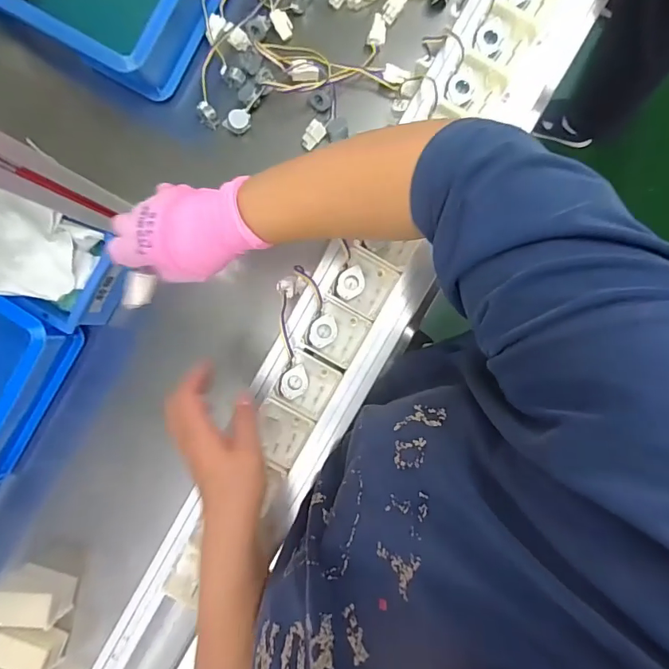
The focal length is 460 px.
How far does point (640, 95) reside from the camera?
38.04 inches

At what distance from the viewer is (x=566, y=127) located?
126.2 cm

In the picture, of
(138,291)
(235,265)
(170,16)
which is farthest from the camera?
(235,265)

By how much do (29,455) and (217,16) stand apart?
615 millimetres

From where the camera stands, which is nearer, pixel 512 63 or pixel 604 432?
pixel 604 432

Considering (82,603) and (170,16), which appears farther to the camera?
(82,603)

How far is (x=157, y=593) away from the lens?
441 millimetres

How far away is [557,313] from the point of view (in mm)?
193

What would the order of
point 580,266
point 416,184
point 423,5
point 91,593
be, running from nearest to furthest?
point 580,266
point 416,184
point 423,5
point 91,593

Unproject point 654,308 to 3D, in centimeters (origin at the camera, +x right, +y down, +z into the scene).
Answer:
(12.0, -1.0, 17.1)

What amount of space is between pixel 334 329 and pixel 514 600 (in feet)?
0.902

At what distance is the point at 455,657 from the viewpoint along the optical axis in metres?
0.195

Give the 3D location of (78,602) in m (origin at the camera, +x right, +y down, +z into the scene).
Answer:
(-0.335, 0.350, 0.595)

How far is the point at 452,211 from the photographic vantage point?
259mm

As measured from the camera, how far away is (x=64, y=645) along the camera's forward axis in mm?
580

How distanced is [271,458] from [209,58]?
0.486 metres

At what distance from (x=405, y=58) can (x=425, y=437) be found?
50.0 cm

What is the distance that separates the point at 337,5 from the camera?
0.555m

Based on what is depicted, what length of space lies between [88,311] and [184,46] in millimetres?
343

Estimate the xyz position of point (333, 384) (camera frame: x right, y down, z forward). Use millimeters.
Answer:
(-1, 47, 430)

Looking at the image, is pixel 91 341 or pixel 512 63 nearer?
pixel 512 63

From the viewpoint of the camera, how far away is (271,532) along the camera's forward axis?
0.412m

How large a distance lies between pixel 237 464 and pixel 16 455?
16.95 inches
